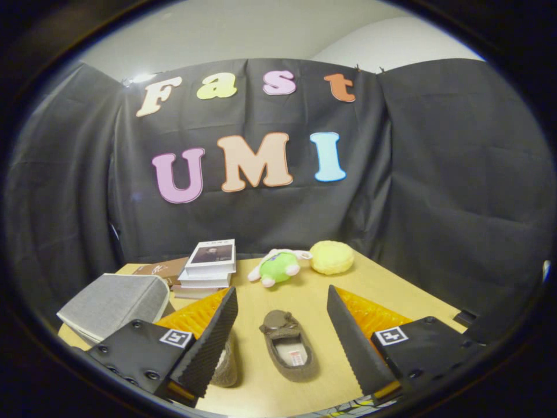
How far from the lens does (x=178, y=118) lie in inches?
33.99

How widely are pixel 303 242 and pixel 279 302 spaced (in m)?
0.53

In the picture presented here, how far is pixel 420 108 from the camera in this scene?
557 millimetres

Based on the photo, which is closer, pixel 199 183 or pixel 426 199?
pixel 426 199

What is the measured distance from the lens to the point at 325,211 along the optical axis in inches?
38.88

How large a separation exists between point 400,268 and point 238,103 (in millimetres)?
1358

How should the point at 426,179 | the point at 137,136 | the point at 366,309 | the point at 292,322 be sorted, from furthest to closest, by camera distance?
the point at 137,136 → the point at 426,179 → the point at 292,322 → the point at 366,309

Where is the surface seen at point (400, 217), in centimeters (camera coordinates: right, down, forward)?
(62.7, 4.7, 83.8)

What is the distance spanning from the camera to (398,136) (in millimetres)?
768

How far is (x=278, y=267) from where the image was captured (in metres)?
0.60

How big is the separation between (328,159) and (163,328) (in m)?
1.02

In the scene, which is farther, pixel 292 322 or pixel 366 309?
pixel 292 322

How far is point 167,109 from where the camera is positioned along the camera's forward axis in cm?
84.4

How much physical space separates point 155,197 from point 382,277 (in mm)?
1201

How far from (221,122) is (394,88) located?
96.1 cm

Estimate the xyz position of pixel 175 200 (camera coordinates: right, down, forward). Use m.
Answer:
(-0.574, -0.059, 0.953)

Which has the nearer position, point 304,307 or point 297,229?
point 304,307

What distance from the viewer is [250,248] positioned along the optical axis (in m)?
1.05

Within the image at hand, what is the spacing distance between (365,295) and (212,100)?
4.148ft

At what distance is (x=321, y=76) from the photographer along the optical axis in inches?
33.95

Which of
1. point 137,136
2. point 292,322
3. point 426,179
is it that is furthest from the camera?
point 137,136

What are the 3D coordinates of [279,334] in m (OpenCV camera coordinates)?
(0.000, 0.267, 0.283)

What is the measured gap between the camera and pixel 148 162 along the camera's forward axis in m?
0.90
